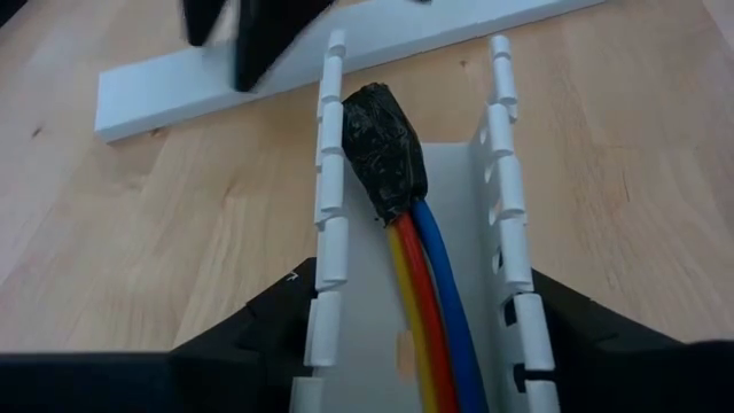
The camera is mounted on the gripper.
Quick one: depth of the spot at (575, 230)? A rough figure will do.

0.15m

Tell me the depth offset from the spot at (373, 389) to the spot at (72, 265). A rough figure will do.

0.07m

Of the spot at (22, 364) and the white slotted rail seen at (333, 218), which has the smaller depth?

the spot at (22, 364)

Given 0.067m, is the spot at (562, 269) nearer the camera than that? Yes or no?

no

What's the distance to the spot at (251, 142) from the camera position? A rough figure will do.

0.19m

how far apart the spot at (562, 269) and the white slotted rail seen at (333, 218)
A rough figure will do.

0.11m

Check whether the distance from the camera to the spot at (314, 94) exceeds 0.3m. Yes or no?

no

